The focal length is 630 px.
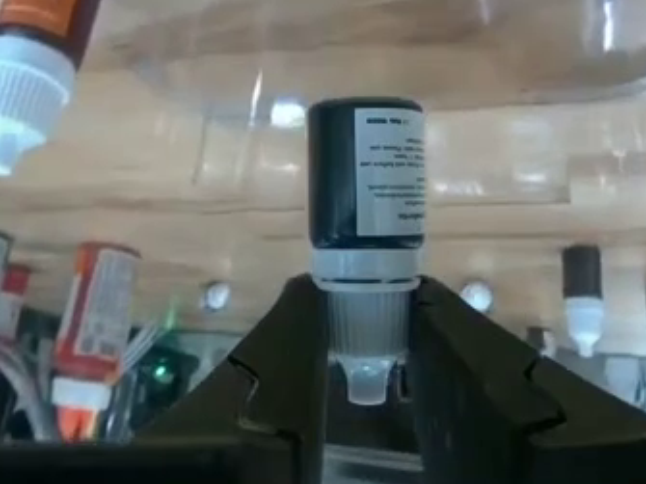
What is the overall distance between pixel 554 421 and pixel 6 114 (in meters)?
0.104

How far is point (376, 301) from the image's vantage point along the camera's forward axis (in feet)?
0.314

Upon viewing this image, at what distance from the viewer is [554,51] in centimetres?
14.9

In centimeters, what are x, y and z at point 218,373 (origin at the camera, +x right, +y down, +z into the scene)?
(-1.2, 1.5, 7.3)

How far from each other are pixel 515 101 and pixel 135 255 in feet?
0.960

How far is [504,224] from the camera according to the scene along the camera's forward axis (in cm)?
27.1

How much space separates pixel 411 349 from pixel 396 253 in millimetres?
14

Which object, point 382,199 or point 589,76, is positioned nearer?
point 382,199

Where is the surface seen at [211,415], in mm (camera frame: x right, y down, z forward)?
(-11, 17, 64)

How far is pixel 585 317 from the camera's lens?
27.8 cm

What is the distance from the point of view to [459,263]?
335mm

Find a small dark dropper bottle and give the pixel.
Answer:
(367,228)

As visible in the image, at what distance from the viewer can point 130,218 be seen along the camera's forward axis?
0.326 m

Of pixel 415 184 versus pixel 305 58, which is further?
pixel 305 58

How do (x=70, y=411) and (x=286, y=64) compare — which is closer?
(x=286, y=64)

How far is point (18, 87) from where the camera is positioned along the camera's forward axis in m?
0.116

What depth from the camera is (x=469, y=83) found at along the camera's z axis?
16.7cm

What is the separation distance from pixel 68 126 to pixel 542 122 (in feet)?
0.534
